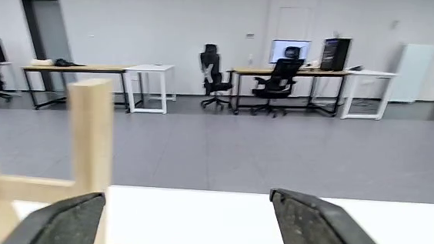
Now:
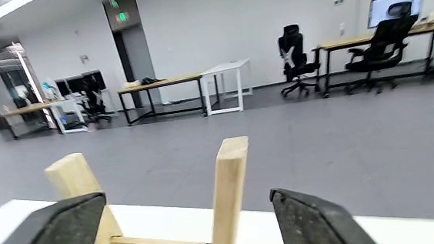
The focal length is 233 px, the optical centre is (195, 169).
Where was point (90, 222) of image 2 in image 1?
on the gripper
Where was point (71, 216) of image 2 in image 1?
on the gripper
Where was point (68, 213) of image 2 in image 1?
on the gripper
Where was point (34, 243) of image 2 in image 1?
on the gripper
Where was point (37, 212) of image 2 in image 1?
on the gripper
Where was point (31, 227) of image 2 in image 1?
on the gripper
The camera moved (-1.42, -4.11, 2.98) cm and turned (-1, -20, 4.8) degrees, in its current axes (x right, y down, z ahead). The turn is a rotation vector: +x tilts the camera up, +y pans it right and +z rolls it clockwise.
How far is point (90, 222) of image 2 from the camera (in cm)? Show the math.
In image 1: it moves with the camera, so can't triangulate
Depth ≈ 8.8 cm
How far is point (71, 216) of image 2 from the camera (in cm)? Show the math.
In image 1: it moves with the camera, so can't triangulate
Depth ≈ 7.6 cm
